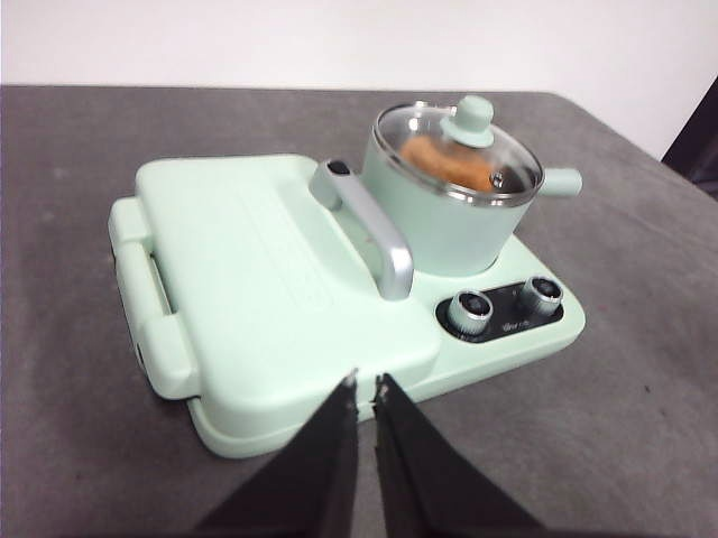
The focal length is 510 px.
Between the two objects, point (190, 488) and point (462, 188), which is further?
point (462, 188)

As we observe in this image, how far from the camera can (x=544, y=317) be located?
1.420ft

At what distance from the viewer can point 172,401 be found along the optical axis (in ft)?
1.198

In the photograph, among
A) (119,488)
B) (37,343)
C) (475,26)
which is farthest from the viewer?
(475,26)

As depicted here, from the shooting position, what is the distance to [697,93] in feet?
4.529

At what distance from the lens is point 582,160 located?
2.789 ft

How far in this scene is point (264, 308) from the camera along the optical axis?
0.337 meters

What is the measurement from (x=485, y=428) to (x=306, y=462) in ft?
1.183

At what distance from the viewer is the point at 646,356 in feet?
1.737

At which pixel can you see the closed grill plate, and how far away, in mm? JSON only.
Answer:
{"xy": [252, 280], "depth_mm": 353}

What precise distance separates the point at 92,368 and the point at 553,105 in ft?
3.095

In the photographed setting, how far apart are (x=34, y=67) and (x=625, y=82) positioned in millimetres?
1181

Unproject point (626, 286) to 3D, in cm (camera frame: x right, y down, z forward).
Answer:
(31.2, 2.1, 61.7)

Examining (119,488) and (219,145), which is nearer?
(119,488)

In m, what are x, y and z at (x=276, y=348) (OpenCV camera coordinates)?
(-0.057, 0.049, 0.317)

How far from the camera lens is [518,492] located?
1.242 feet

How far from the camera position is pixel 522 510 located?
0.071m

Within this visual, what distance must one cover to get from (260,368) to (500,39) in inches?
33.60
